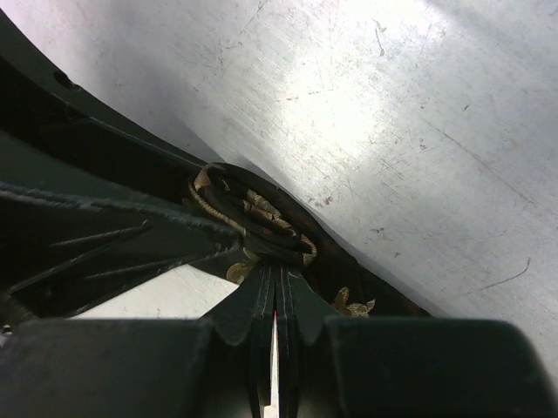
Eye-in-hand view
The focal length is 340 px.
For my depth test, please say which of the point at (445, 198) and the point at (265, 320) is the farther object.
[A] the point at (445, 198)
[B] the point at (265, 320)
A
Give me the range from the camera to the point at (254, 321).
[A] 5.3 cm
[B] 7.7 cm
B
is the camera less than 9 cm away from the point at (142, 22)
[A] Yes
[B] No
B
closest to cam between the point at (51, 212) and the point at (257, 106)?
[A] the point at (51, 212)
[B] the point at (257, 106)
A
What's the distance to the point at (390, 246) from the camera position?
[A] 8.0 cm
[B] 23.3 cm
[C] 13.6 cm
C
